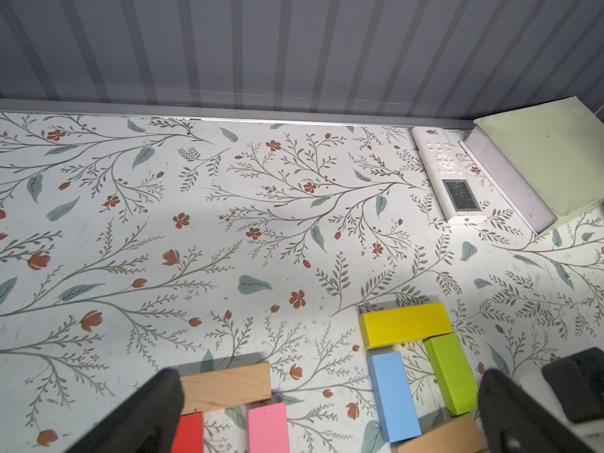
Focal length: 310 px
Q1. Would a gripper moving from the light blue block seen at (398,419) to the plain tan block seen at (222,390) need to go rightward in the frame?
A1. No.

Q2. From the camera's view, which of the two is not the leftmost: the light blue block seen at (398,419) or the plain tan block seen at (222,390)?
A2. The light blue block.

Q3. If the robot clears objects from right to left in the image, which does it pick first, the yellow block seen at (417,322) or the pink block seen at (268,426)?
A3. The yellow block.

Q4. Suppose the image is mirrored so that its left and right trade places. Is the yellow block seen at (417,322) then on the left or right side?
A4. Left.

